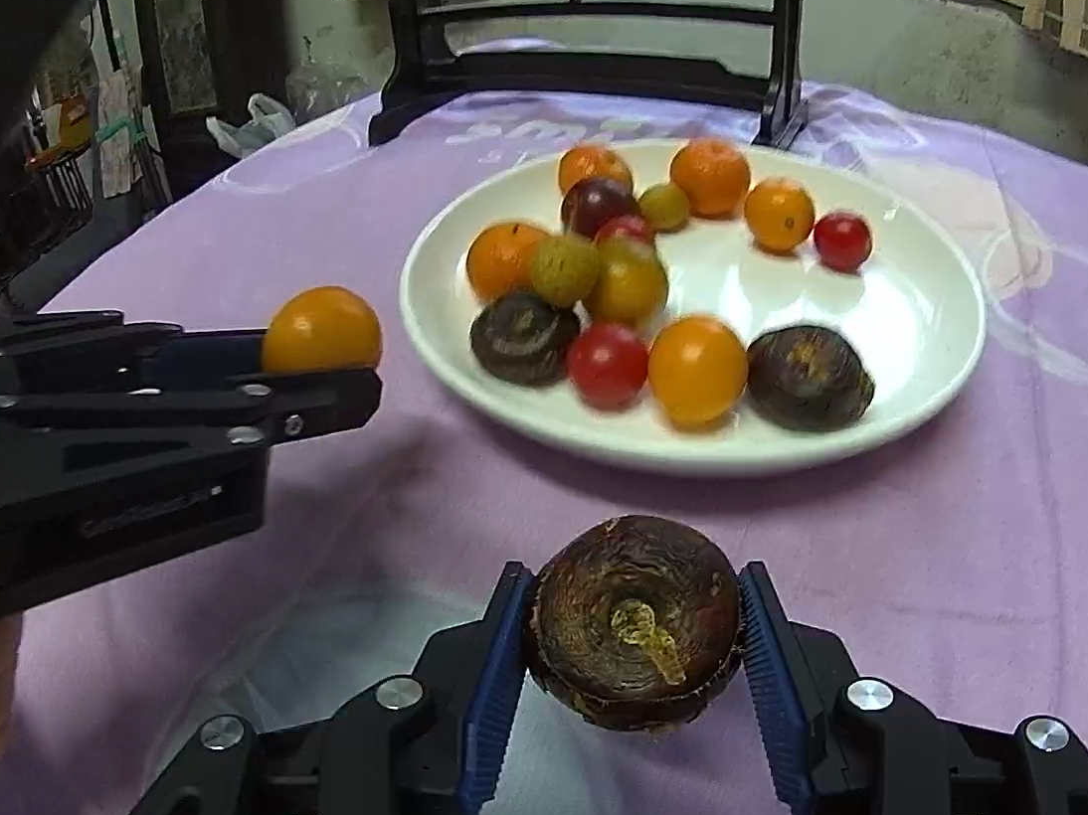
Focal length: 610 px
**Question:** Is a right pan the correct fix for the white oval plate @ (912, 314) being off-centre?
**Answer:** yes

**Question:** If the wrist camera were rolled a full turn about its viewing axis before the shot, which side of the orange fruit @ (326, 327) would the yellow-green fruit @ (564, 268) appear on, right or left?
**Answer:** right

